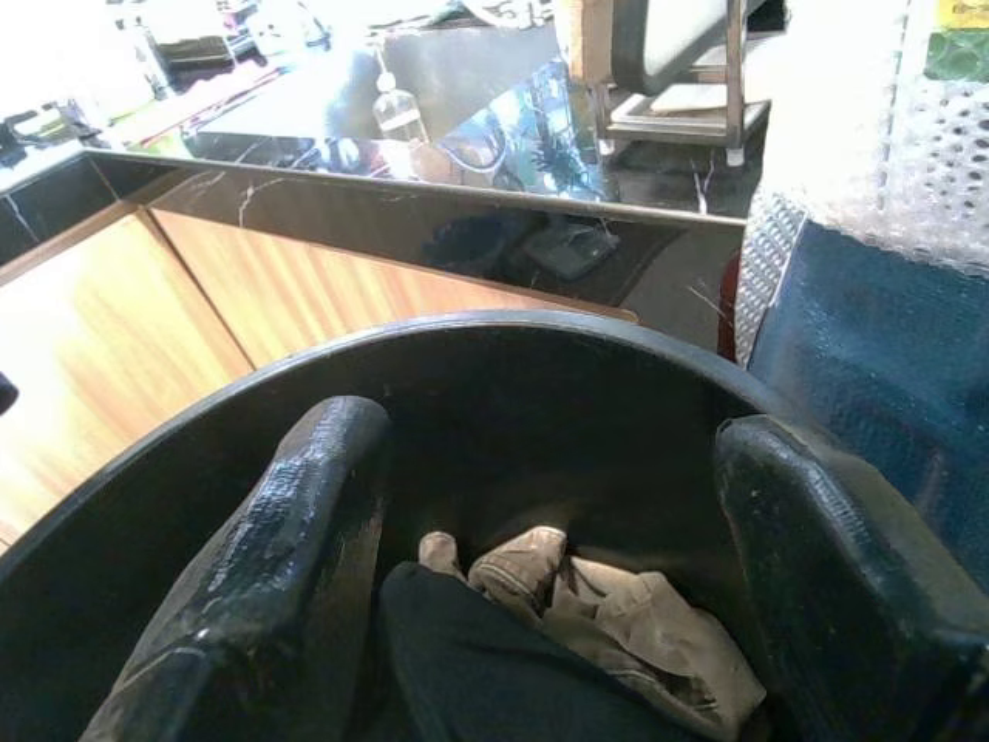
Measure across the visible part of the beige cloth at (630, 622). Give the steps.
Physical size ~ 13.2 cm
Endpoints: (509, 543), (757, 705)
Size in pixels = sqrt((757 - 509)**2 + (705 - 543)**2) = 296 px
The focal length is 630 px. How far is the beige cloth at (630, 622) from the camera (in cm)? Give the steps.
Depth = focal length * physical size / size in pixels = 630 * 13.2 / 296 = 28.1 cm
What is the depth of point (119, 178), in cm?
108.3
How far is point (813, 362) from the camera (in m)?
0.30
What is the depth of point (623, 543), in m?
0.29
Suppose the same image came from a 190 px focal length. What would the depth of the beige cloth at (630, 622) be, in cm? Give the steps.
Depth = focal length * physical size / size in pixels = 190 * 13.2 / 296 = 8.5 cm
